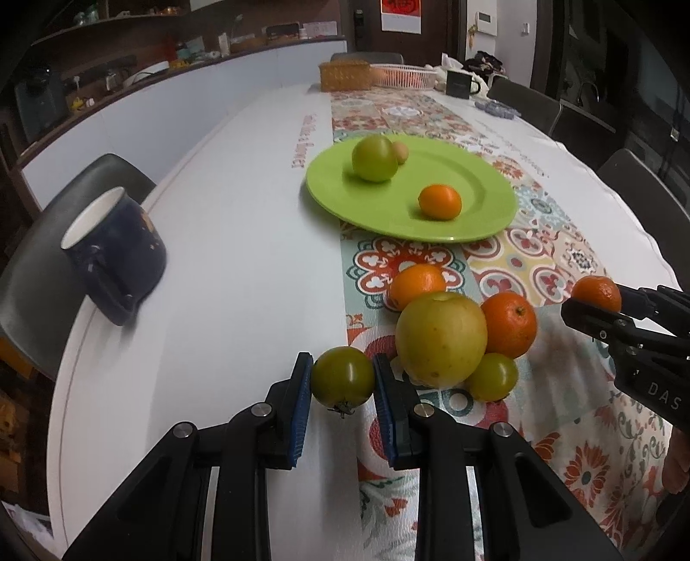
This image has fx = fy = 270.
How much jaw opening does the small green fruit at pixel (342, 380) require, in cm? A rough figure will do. Something like 3 cm.
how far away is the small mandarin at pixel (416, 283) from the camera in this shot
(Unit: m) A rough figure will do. About 0.15 m.
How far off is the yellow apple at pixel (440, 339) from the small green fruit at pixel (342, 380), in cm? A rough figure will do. I get 5 cm.
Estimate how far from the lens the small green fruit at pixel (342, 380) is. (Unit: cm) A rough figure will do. Somewhere near 10 cm.
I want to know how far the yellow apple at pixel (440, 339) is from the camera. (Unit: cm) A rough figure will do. It's 11 cm away.
